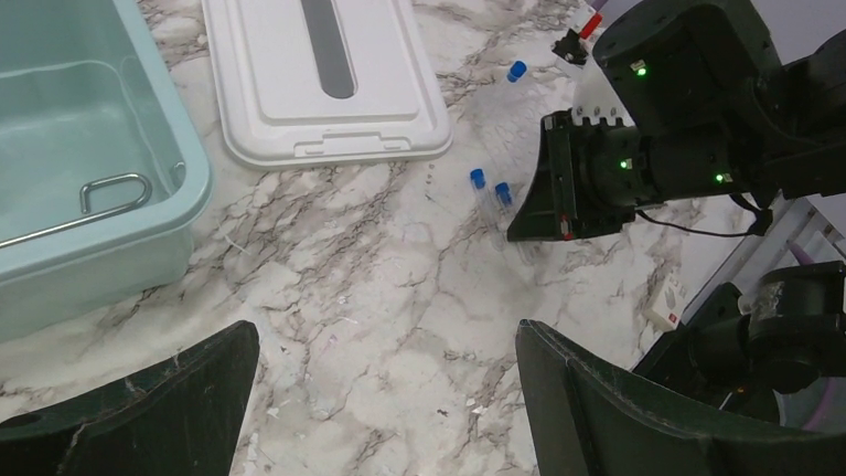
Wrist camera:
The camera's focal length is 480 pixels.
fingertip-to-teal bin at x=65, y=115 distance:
37.4 cm
